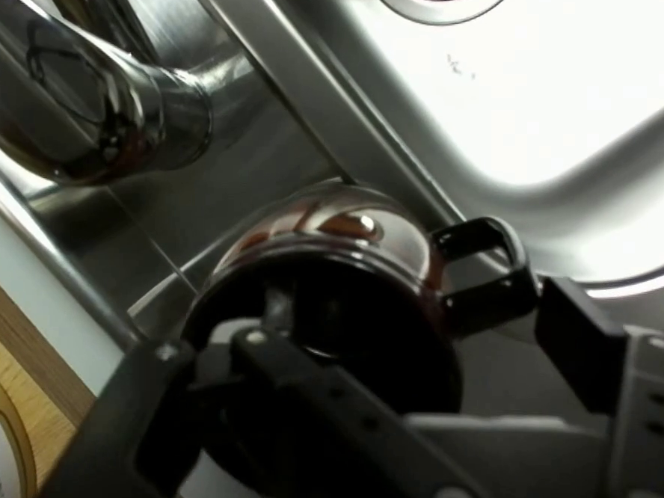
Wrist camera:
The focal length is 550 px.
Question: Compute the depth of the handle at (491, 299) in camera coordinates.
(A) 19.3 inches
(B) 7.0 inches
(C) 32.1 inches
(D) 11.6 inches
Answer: B

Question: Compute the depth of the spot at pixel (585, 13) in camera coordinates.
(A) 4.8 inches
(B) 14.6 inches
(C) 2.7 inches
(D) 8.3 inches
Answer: B

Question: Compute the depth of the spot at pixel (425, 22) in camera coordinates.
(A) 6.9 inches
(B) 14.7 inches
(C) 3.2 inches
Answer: B

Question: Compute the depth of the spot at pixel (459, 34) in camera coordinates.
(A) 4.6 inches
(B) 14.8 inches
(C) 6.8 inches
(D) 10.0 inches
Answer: B

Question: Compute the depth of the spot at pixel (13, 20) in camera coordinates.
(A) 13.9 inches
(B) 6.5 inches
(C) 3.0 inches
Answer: B

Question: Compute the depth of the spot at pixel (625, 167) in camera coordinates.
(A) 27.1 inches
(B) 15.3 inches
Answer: B

